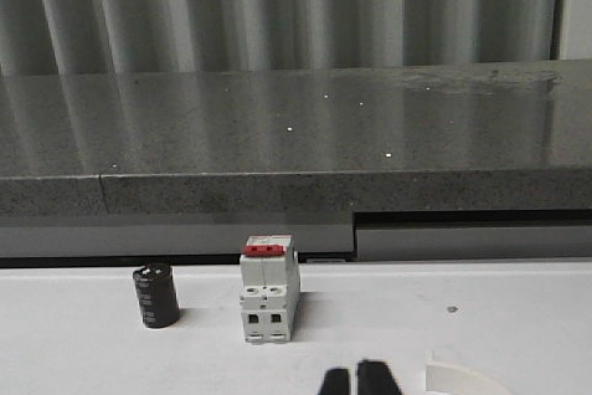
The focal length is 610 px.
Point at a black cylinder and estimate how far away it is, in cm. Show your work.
Location: (154, 287)
Endpoints: (150, 264), (162, 327)
Apparent span = sqrt((162 - 150)**2 + (327 - 264)**2) = 64 px
Actual span ~ 5.3 cm
Depth = focal length * actual span / apparent span = 610 * 5.3 / 64 = 50.5 cm
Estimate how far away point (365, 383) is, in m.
0.104
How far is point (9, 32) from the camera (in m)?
1.105
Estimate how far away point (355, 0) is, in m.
1.069
